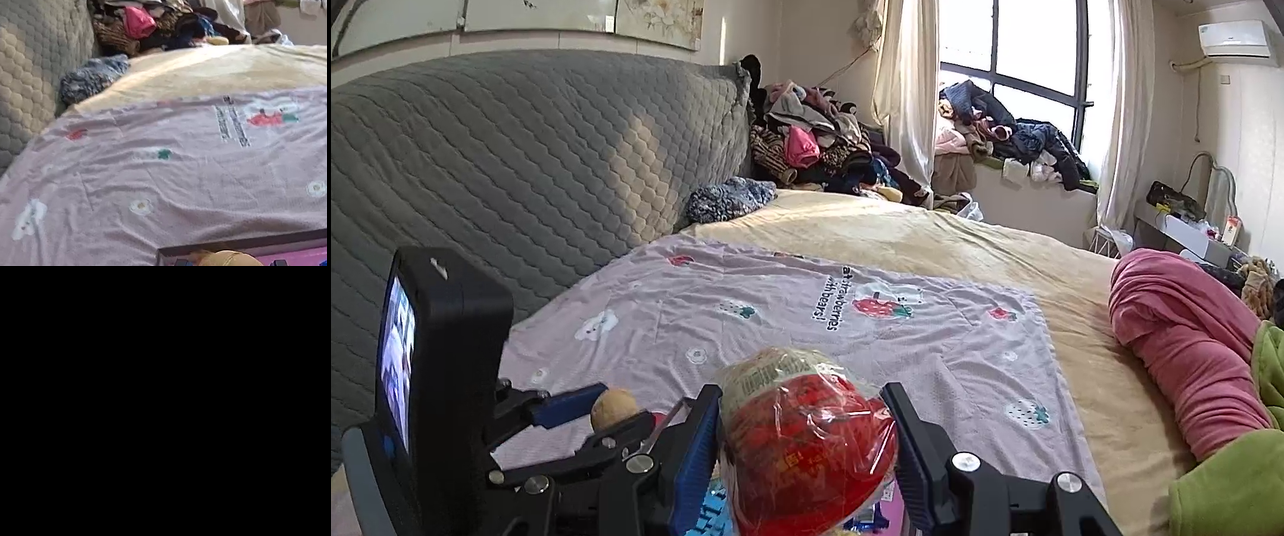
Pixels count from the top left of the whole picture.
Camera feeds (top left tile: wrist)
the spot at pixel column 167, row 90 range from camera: 95 centimetres
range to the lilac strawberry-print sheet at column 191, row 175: 48 centimetres
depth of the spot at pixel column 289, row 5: 231 centimetres
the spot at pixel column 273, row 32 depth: 215 centimetres
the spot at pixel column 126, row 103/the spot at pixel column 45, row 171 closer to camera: the spot at pixel column 45, row 171
